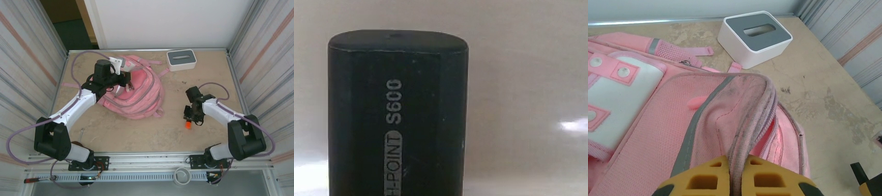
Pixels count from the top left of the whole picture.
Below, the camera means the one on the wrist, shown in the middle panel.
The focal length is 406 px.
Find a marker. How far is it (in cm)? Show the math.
Pixel: (397, 141)
Edge pixels: (329, 184), (462, 184)
Apparent span = 462 - 329 = 133 px
Physical span ~ 2.6 cm
Depth = focal length * physical span / apparent span = 406 * 2.6 / 133 = 7.9 cm
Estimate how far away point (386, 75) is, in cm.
7.1
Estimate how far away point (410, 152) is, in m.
0.074
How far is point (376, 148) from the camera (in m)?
0.073
